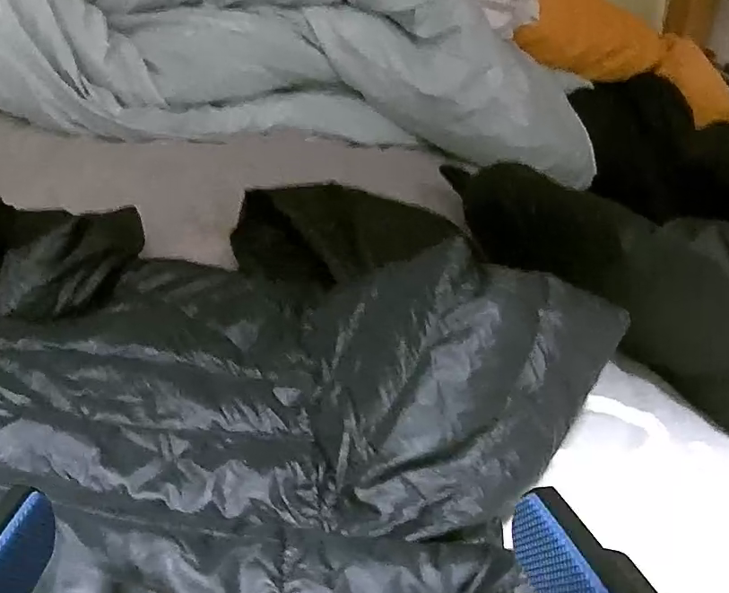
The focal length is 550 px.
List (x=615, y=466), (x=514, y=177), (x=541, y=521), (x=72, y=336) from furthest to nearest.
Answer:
(x=514, y=177) > (x=615, y=466) > (x=72, y=336) > (x=541, y=521)

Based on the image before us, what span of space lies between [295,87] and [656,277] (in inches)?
19.86

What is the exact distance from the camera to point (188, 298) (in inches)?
12.55

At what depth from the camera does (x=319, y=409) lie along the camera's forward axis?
25.5 cm

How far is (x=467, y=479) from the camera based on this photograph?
0.717 feet

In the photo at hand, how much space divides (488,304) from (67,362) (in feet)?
0.687

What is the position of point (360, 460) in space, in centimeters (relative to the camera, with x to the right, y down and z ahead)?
(-0.1, 6.8, 22.4)

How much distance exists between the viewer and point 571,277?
15.33 inches

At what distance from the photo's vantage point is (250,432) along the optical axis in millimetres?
243

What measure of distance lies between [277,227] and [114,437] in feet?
0.719

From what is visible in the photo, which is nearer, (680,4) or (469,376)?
(469,376)

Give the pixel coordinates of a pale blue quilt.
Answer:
(107, 22)

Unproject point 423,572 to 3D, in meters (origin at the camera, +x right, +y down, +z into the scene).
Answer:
(0.023, 0.094, 0.172)

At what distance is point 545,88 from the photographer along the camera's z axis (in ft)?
2.439

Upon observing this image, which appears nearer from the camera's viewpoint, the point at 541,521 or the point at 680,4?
the point at 541,521

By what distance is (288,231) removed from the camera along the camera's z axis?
398mm

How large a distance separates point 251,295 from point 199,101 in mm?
372

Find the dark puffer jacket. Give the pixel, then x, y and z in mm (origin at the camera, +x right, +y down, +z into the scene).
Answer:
(196, 426), at (-76, 60, 240)

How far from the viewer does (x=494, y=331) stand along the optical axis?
0.788 ft

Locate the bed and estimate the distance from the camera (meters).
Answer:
(688, 471), 0.312 meters
